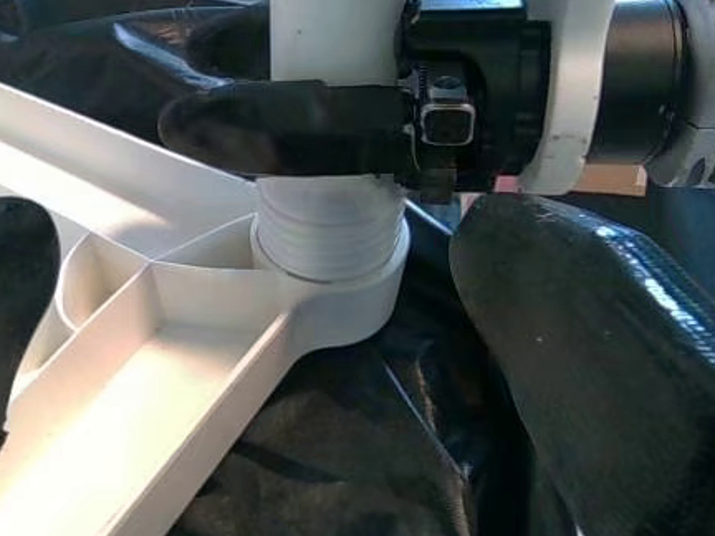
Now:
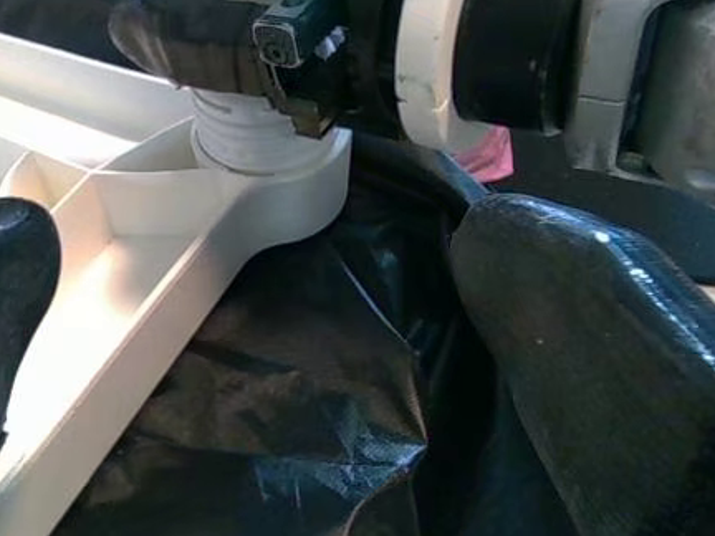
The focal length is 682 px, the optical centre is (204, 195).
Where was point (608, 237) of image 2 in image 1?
on the gripper
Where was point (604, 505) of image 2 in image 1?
on the gripper
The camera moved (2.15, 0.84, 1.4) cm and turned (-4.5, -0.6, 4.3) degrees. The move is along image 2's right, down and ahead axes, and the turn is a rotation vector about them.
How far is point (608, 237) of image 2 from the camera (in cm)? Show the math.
Same point in image 1: it moves with the camera, so can't triangulate
Depth ≈ 7.5 cm
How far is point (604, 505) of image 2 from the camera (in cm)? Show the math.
Same point in image 1: it moves with the camera, so can't triangulate
Depth ≈ 6.9 cm
